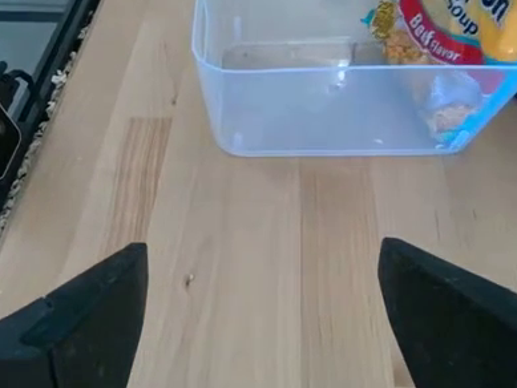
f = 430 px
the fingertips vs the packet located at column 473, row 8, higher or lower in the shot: lower
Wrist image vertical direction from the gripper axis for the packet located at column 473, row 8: up
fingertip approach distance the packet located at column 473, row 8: 16.8 cm
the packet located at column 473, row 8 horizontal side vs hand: right
